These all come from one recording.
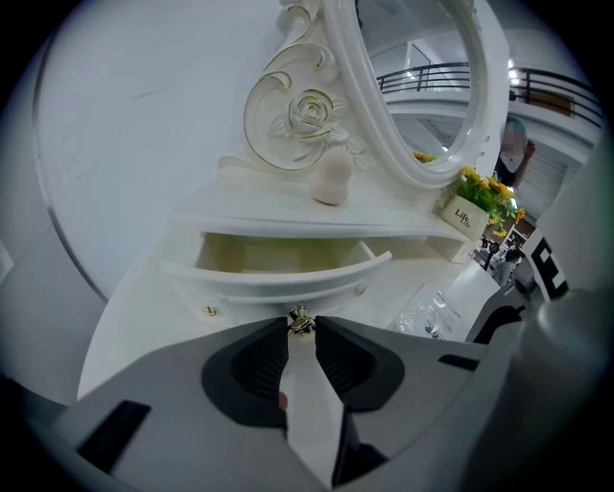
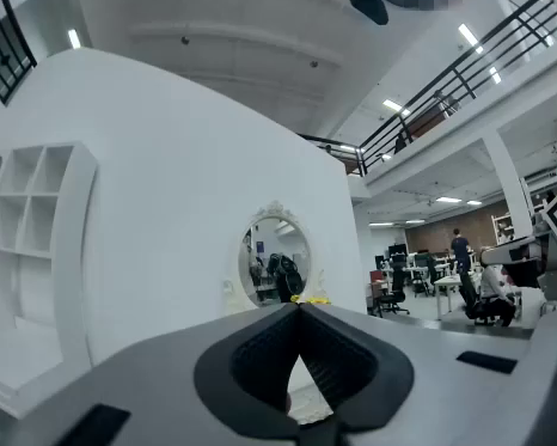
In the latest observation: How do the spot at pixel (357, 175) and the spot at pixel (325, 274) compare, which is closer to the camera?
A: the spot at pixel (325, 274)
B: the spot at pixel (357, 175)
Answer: A: the spot at pixel (325, 274)
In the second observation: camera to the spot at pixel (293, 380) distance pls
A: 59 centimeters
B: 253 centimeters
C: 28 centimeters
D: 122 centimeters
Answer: A: 59 centimeters
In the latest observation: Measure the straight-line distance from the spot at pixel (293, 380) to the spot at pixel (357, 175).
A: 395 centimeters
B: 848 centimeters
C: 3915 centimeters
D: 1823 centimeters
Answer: A: 395 centimeters
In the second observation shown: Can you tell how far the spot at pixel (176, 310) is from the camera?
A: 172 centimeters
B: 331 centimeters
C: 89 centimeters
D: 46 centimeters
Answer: C: 89 centimeters
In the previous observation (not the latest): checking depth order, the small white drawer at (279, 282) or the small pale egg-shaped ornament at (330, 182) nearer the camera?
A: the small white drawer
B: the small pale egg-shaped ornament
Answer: A: the small white drawer
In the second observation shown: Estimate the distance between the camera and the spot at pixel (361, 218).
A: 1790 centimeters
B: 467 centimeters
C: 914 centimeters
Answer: B: 467 centimeters
